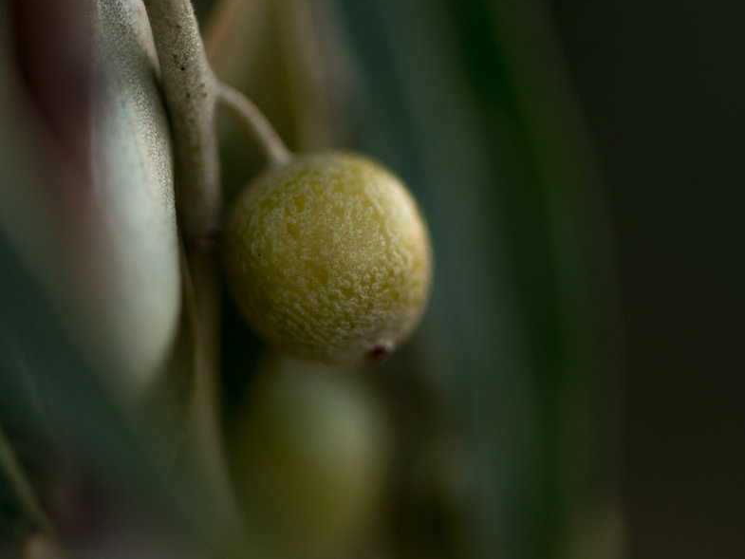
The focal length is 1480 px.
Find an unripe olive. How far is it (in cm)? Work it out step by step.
Location: (328, 258)
Endpoints: (269, 170), (392, 349)
Apparent span = √((392 − 269)² + (349 − 170)²) = 217 px
Actual span ≈ 1.2 cm
Depth = focal length × actual span / apparent span = 1480 × 1.2 / 217 = 8.2 cm
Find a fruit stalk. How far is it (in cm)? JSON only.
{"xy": [254, 124], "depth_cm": 8.0}
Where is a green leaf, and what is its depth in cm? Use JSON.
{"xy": [130, 159], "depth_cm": 7.0}
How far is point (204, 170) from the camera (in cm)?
7.4
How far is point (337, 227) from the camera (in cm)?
7.9
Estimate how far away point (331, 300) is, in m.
0.078
